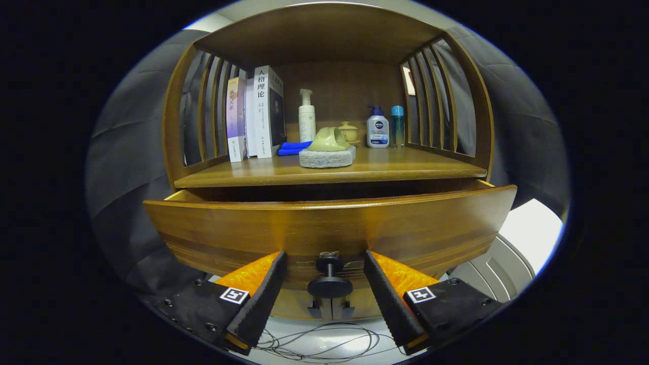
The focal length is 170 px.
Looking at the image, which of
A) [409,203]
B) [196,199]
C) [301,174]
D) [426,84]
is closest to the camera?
[409,203]

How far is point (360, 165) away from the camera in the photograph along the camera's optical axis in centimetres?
22.4

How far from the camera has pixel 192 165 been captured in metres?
0.246

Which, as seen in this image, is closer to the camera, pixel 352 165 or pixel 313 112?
pixel 352 165

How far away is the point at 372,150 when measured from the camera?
374 millimetres

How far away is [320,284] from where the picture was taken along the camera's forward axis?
0.355 ft

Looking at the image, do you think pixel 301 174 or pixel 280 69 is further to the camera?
pixel 280 69

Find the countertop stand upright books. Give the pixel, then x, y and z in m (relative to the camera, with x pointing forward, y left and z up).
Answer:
[255,114], at (0.304, 0.158, 0.188)

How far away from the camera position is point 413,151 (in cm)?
36.8

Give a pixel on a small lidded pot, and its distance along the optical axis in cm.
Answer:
[349,131], 39.9 cm

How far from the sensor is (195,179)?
0.674 ft

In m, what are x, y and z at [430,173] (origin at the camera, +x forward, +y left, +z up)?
(0.189, -0.134, 0.024)

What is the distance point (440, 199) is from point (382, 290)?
0.324 ft

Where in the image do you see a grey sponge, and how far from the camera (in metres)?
(328, 156), 0.206 metres

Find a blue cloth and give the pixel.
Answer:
[294, 146]

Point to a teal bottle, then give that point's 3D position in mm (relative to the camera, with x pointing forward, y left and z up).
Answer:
[397, 125], at (397, -191, 201)

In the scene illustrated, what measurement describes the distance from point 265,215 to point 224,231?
5.6 cm

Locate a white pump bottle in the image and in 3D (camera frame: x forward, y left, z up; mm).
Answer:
[307, 117], at (378, 52, 206)

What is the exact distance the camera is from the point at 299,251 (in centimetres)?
13.9

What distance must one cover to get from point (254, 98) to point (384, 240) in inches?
15.18

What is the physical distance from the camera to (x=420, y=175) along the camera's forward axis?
0.188 meters

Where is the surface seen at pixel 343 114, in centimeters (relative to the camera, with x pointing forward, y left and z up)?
(46.7, -4.8, 26.8)

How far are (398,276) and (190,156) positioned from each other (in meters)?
0.974
